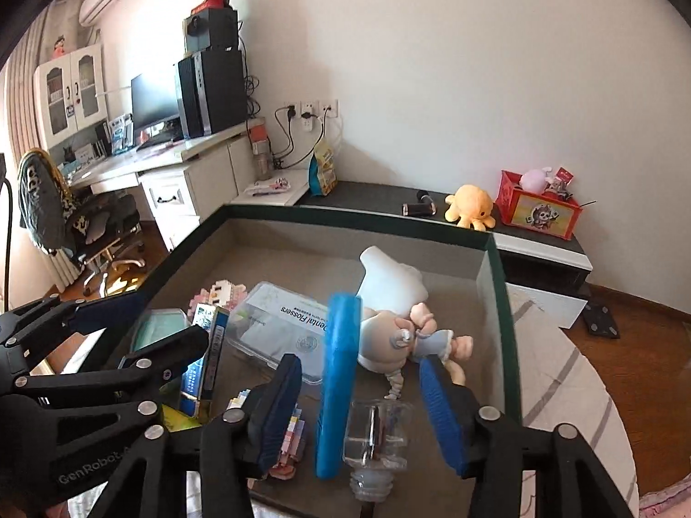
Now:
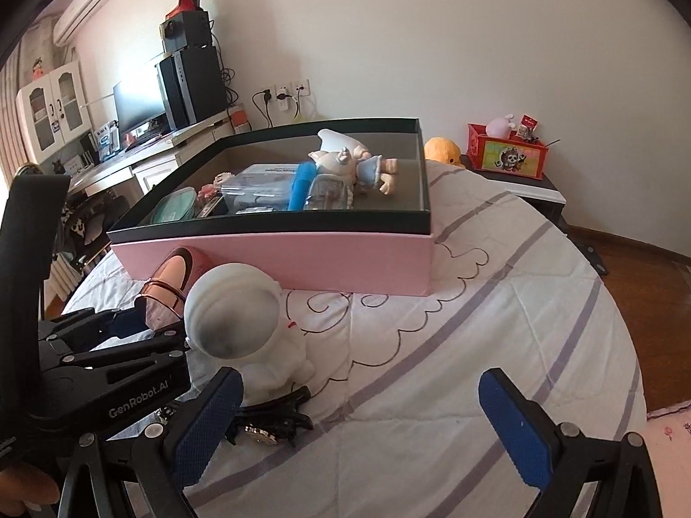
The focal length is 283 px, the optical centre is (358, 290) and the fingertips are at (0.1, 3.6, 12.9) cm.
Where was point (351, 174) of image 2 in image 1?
[406, 354]
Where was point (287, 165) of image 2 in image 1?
[312, 304]
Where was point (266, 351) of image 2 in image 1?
out of view
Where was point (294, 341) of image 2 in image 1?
out of view
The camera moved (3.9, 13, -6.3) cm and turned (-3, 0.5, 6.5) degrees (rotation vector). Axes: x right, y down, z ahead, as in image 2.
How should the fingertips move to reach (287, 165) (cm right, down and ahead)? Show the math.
Match in image 1: (312, 304)
Lens distortion: too large to triangulate
Depth by eye ≈ 26.2 cm
Right of the camera ≈ -7.3 cm
Down from the camera ≈ -12.8 cm
Offset = (right, down, depth) - fingertips = (-7.3, -12.8, 26.2) - (0.1, 3.6, 12.9) = (-7.4, -16.4, 13.3) cm
Between the fingers? no
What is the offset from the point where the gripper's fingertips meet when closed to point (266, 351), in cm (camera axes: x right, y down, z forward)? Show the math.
Match in image 1: out of view, so can't triangulate
Depth by eye ≈ 12.6 cm
Right of the camera ≈ -4.4 cm
Down from the camera ≈ 2.8 cm
Offset = (right, down, depth) - fingertips = (-4.4, 2.8, 12.6) - (0.1, 3.6, 12.9) = (-4.5, -0.8, -0.3) cm
Between the fingers? maybe
